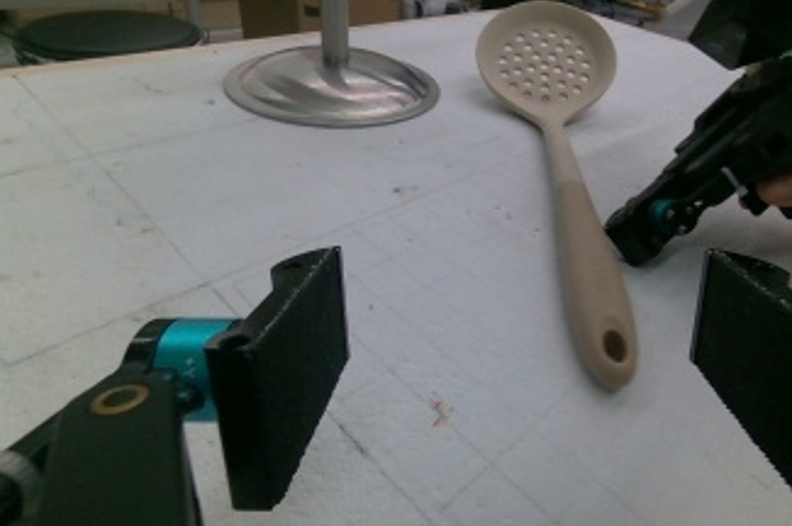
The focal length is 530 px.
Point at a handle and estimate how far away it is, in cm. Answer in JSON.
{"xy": [598, 305], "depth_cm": 19.3}
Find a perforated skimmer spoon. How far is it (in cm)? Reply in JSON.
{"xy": [547, 57], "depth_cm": 39.0}
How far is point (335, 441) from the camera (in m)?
0.155
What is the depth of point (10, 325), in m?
0.174
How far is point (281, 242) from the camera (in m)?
0.228
